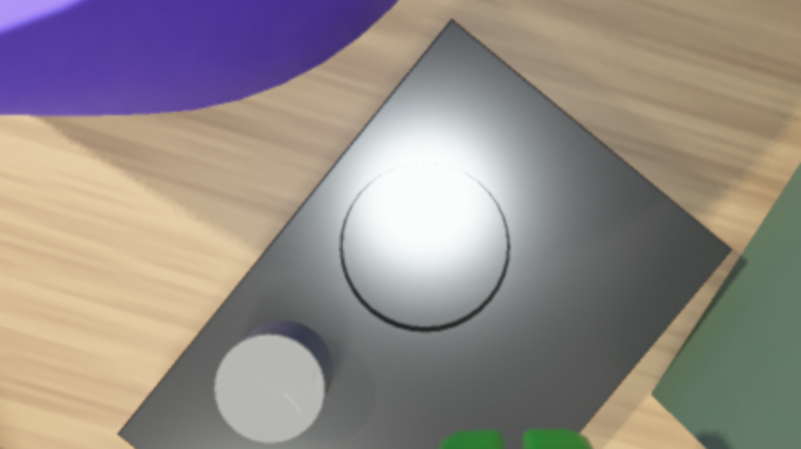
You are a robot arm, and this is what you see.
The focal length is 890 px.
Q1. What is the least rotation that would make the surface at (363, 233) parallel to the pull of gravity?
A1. 90 deg

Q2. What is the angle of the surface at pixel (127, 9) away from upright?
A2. 1 deg

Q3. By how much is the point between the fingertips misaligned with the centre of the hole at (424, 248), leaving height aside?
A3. 0.7 inches

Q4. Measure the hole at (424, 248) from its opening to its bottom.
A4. 0.3 inches

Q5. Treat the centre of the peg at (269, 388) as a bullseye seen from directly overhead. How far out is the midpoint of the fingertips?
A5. 1.5 inches

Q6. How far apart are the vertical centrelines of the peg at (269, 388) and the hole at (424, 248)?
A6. 1.5 inches

